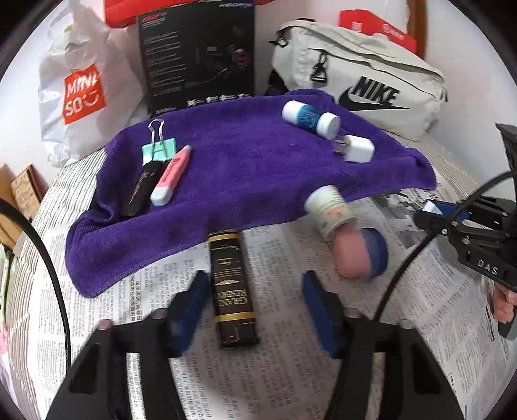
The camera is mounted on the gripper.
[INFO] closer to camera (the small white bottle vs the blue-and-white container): small white bottle
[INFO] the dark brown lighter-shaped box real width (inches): 0.9
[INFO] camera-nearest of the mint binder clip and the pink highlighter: pink highlighter
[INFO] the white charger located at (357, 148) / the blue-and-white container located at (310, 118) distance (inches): 3.1
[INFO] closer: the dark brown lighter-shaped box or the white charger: dark brown lighter-shaped box
